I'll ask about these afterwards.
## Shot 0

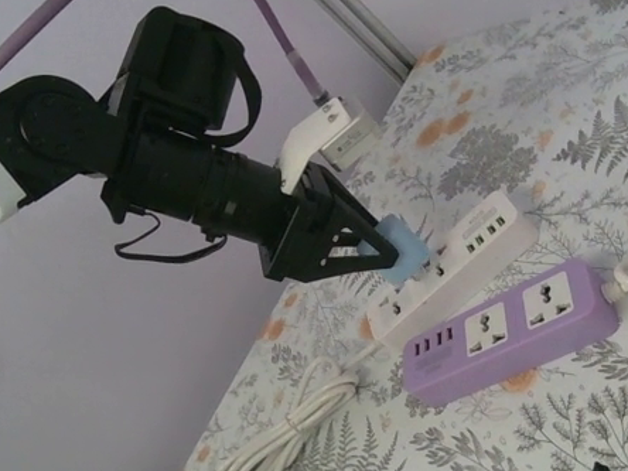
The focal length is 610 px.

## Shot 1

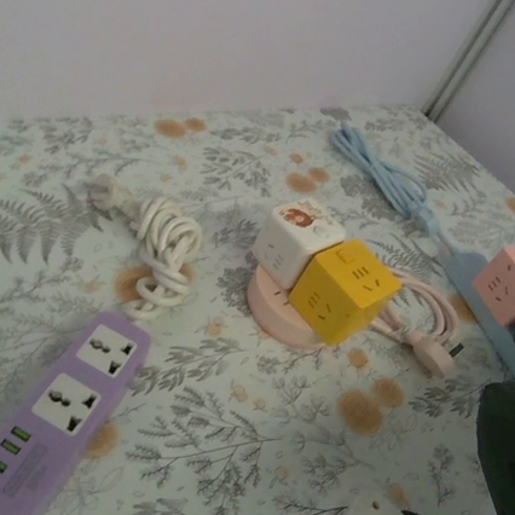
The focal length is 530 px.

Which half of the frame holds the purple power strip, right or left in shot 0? Right
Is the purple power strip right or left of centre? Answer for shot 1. Left
